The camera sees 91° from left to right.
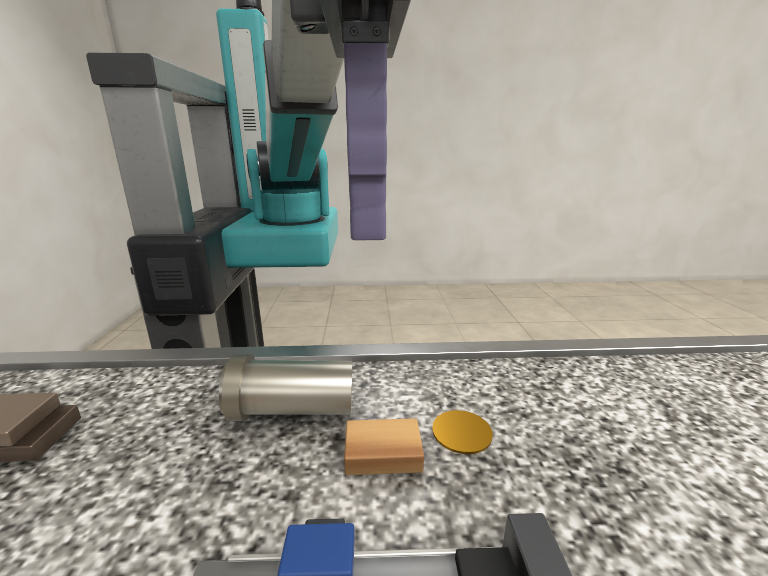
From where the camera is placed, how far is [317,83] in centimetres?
49.2

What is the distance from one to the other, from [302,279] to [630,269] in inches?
116.51

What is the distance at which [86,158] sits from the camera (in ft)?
7.785

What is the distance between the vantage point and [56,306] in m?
2.125

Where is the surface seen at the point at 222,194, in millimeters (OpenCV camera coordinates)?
(-458, -265, 1076)

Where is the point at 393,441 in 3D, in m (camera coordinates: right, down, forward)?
(0.009, 0.140, 0.347)

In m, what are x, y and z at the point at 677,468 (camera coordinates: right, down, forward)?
(0.265, 0.163, 0.343)

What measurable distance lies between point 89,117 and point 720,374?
10.563 ft

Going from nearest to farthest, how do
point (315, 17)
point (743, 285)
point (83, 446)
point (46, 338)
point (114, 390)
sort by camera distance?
1. point (315, 17)
2. point (83, 446)
3. point (114, 390)
4. point (46, 338)
5. point (743, 285)

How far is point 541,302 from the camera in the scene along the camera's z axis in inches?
118.92

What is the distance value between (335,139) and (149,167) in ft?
7.917

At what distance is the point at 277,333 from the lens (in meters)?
2.521

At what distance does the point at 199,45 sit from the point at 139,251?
267.5cm

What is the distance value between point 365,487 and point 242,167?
37.33 inches

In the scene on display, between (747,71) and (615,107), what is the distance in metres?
1.019

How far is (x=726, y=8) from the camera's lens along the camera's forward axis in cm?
276.0

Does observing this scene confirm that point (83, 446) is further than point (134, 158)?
No

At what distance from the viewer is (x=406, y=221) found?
3197mm

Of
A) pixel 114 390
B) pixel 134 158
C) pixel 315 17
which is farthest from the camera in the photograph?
pixel 134 158

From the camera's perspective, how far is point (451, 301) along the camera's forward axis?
3.038 m

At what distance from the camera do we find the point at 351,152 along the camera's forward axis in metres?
0.240

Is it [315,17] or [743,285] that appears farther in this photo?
[743,285]

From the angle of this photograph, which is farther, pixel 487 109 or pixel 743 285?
pixel 743 285
